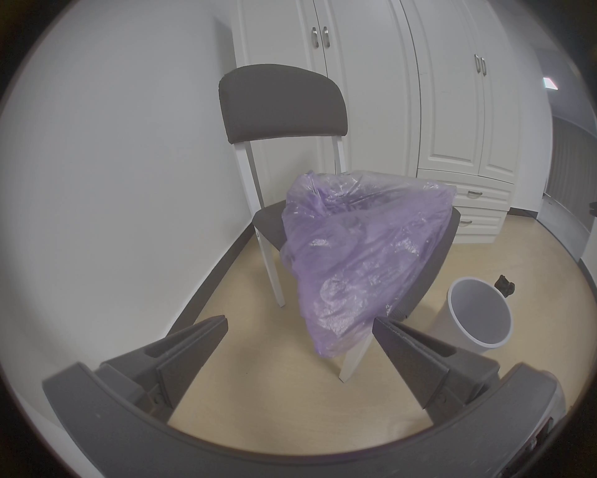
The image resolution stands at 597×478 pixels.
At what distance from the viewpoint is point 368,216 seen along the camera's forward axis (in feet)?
0.64

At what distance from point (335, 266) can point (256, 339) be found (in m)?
0.56

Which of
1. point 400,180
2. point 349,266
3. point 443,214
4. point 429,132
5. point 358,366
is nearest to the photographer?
point 349,266

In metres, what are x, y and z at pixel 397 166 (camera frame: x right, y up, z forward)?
(0.461, 0.343, 0.636)

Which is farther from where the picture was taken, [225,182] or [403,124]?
[225,182]

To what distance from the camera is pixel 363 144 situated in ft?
2.03

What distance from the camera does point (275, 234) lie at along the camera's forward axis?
291mm

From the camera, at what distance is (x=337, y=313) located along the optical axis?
105mm

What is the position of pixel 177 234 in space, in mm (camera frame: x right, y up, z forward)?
(-491, 21, 560)

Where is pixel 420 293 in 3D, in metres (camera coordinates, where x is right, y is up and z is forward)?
(0.131, -0.058, 0.142)

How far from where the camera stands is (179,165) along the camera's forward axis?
1.788ft

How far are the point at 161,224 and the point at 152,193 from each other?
0.390 feet

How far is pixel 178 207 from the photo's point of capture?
55.9cm

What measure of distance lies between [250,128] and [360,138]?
1.721 ft

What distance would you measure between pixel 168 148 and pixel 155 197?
0.21 meters

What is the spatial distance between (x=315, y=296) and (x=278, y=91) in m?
0.44

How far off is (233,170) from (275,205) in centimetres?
72.0

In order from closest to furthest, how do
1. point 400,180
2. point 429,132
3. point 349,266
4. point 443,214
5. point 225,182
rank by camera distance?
1. point 349,266
2. point 443,214
3. point 400,180
4. point 429,132
5. point 225,182

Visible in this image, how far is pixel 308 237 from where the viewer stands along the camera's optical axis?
16.9 cm

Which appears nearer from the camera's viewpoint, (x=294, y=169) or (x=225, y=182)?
(x=294, y=169)

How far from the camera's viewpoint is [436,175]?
0.60m

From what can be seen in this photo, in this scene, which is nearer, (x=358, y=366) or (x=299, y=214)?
(x=299, y=214)

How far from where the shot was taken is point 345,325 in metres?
0.10
